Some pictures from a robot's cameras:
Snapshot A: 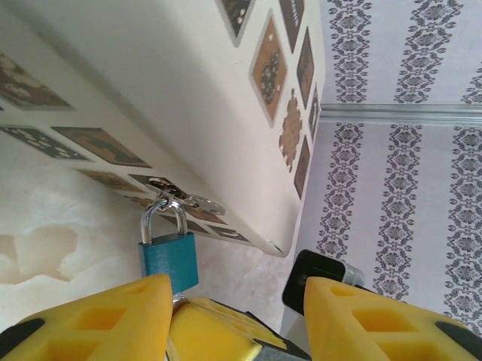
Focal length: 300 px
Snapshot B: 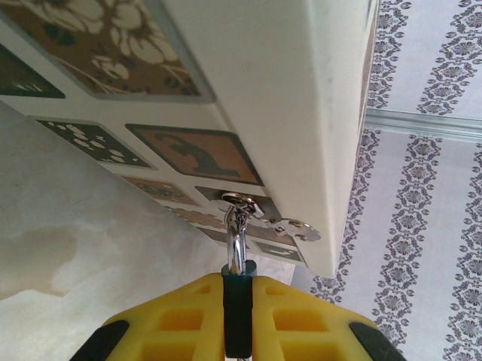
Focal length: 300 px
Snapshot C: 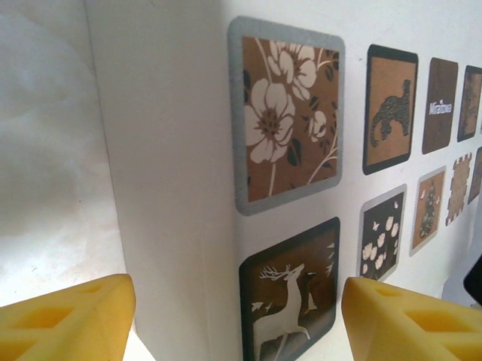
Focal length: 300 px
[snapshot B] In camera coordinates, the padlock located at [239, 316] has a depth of eight centimetres.
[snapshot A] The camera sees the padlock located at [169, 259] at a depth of thirteen centimetres.
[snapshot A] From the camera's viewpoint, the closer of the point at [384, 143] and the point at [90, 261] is the point at [90, 261].
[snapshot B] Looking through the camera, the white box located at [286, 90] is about five centimetres away.
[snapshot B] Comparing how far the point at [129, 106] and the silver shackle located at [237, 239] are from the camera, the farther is the silver shackle located at [237, 239].
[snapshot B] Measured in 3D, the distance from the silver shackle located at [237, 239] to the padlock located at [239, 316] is two centimetres.
